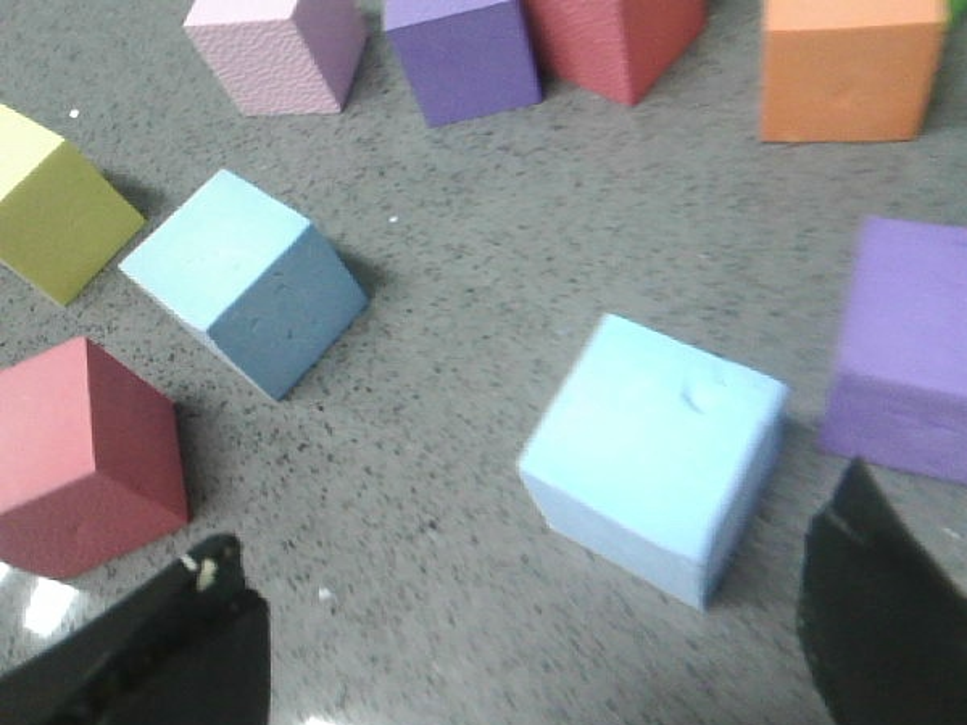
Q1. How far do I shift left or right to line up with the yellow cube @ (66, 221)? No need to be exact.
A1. Left 22 centimeters

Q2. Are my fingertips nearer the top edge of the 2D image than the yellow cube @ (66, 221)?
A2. No

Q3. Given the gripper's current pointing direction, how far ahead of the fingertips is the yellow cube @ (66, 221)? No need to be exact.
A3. 28 centimeters

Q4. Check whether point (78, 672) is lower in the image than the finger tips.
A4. Yes

